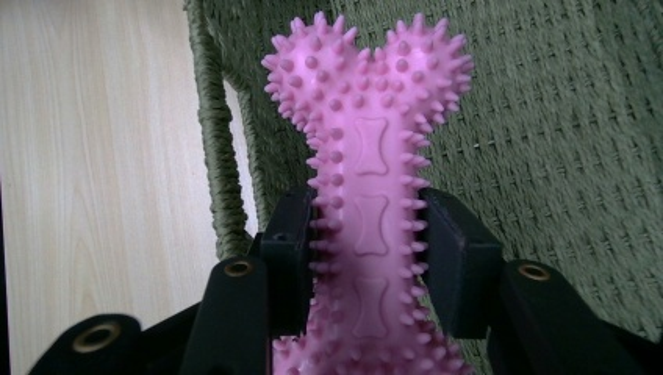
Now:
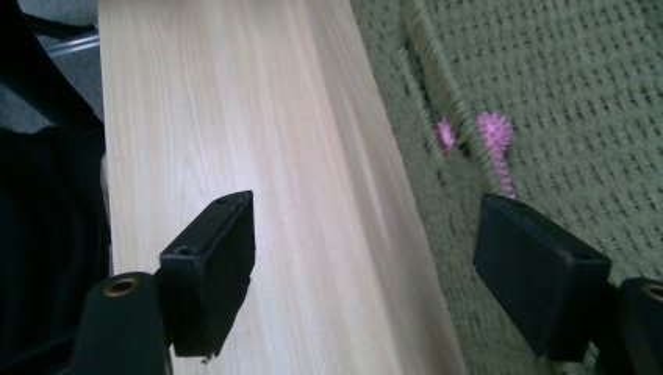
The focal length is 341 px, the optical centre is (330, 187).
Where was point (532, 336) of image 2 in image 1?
on the gripper
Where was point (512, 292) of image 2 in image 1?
on the gripper
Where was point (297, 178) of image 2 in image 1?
[181, 212]
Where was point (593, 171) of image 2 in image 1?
[496, 215]
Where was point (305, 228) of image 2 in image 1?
[185, 267]
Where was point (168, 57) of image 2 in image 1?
[59, 68]
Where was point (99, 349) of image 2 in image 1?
on the gripper
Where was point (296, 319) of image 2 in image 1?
hidden
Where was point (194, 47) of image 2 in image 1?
[86, 57]
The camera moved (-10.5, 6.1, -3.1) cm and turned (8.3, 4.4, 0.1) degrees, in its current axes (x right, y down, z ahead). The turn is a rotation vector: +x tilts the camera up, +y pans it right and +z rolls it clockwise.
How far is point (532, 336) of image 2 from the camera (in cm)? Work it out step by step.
In image 1: it moves with the camera, so can't triangulate
Depth ≈ 7.5 cm
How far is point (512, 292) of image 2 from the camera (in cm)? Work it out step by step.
In image 1: it moves with the camera, so can't triangulate
Depth ≈ 8.3 cm
